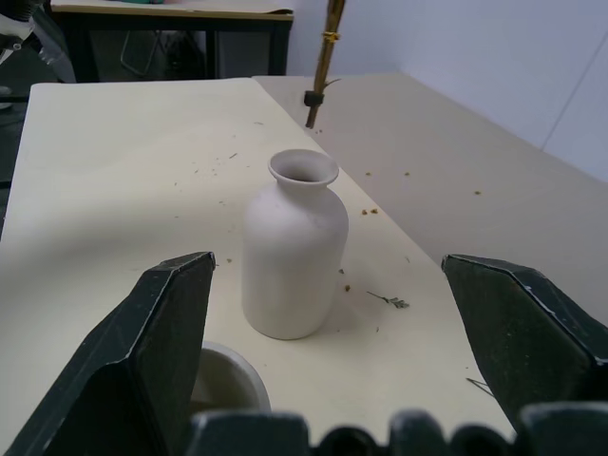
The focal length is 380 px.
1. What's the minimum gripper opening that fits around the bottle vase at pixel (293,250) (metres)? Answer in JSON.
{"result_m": 0.071}
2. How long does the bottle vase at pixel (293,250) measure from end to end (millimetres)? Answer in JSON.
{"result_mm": 144}
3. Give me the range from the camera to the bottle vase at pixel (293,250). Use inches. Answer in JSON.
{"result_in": 9.6}
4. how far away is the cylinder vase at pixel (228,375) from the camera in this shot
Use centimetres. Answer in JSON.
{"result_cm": 15.0}
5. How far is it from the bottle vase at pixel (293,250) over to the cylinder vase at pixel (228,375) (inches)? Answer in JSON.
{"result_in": 4.3}
